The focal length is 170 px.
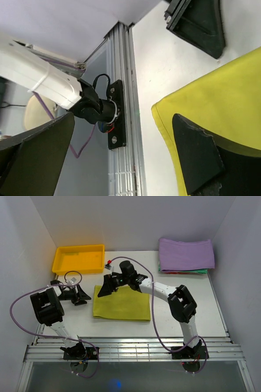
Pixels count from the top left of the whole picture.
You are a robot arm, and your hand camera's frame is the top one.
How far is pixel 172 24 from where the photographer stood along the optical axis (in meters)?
0.238

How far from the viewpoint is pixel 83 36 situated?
0.644 metres

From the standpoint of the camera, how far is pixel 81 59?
759 millimetres

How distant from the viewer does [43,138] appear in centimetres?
9.6

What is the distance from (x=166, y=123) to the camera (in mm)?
288

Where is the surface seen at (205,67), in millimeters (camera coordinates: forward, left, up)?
(320, -140, 58)

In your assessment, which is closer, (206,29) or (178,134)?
(178,134)

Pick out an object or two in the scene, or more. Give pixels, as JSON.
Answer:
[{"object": "yellow-green trousers", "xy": [218, 86]}]

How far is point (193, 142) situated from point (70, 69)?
0.720 m

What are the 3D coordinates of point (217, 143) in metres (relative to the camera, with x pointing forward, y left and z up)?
(0.081, -0.041, -0.022)

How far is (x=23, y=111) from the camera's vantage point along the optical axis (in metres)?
2.113

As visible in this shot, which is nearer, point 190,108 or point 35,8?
point 190,108

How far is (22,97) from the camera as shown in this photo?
7.155 ft

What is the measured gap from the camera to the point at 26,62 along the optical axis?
0.297m

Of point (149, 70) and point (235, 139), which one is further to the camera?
point (149, 70)

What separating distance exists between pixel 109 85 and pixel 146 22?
220 millimetres

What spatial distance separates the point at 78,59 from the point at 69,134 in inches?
26.46

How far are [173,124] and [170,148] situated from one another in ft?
0.497
